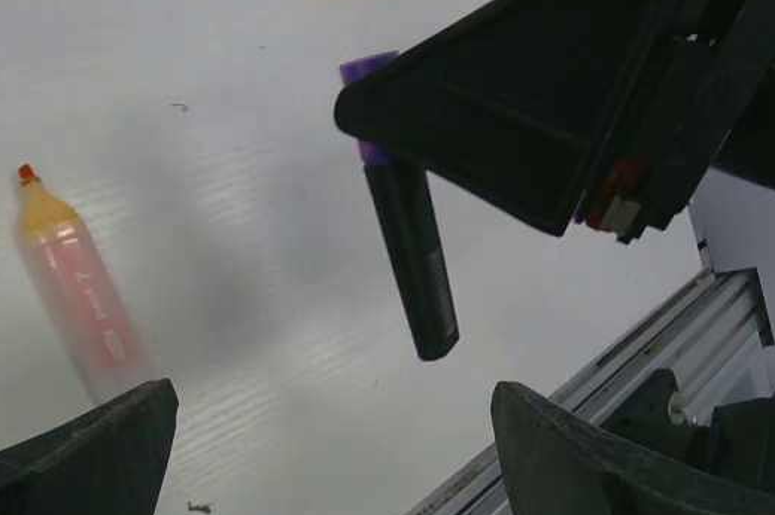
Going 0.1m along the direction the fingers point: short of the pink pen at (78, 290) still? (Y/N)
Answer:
N.
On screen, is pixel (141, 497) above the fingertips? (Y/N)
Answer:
N.
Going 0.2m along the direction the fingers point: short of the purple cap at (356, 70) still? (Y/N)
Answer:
N.
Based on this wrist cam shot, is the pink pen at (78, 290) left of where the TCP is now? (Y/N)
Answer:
Y.
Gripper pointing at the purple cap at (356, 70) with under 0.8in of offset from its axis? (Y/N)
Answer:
N.
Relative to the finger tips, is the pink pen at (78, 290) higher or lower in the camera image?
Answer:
Higher.
